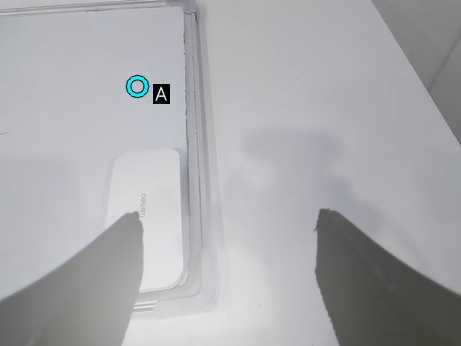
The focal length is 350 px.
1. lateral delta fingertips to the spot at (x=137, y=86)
Left 0.107 m
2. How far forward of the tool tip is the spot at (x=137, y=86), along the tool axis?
Approx. 0.341 m
